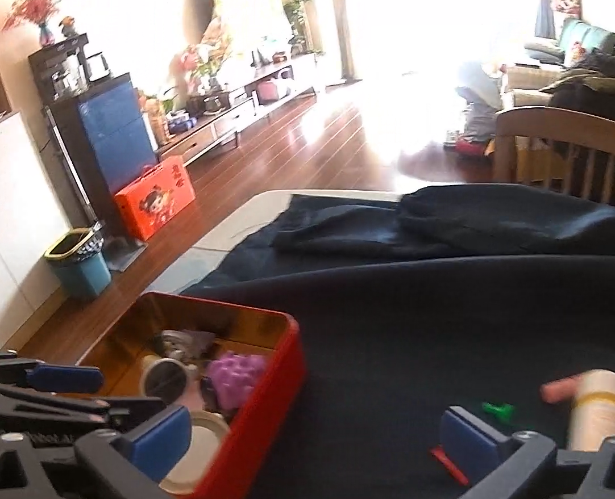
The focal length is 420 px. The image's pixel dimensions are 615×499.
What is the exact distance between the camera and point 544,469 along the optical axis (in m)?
0.067

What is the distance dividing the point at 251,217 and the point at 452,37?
4.353 m

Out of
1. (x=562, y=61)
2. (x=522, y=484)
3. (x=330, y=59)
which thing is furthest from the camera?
(x=330, y=59)

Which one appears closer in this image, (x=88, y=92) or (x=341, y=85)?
(x=88, y=92)

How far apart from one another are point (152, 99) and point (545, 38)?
3.803 metres

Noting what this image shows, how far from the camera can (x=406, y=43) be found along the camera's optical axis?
416.3 cm

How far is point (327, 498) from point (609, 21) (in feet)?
11.825

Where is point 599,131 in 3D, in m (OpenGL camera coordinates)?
(0.664, 0.302, -0.785)

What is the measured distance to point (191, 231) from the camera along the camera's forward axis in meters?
2.260

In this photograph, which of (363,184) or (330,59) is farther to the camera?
(330,59)

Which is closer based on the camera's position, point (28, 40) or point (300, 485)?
point (300, 485)

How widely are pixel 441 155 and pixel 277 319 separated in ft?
8.374

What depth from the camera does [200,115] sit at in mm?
2982

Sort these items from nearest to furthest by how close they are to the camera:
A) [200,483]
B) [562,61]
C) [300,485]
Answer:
[200,483]
[300,485]
[562,61]

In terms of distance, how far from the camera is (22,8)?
5.265ft

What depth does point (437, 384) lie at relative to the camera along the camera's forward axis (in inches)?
12.99

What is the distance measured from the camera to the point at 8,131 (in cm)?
153.0

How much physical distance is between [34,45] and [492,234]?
248.4 centimetres

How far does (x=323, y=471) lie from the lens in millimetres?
285

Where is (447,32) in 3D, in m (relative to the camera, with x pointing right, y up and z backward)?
(1.456, 2.390, -3.967)

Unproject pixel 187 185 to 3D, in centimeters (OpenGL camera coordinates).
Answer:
(-72.8, 40.3, -251.7)

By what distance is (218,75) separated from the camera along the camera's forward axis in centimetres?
310.7

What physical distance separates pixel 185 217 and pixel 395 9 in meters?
3.343
